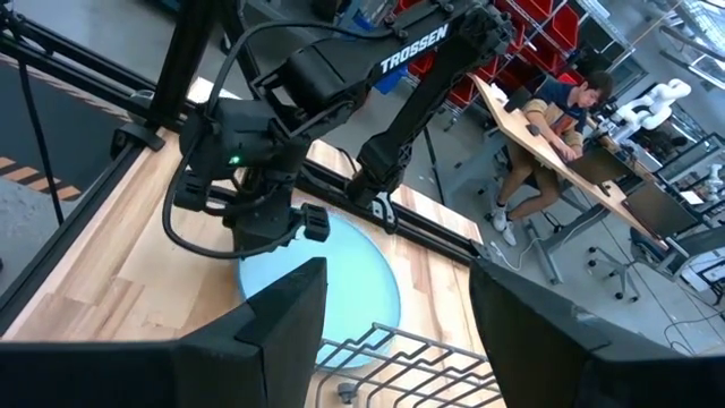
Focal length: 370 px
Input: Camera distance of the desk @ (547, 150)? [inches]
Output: Close to 92.1 inches.
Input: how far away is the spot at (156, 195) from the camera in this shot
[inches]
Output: The depth is 19.5 inches.
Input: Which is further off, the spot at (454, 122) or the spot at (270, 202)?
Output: The spot at (454, 122) sits farther back.
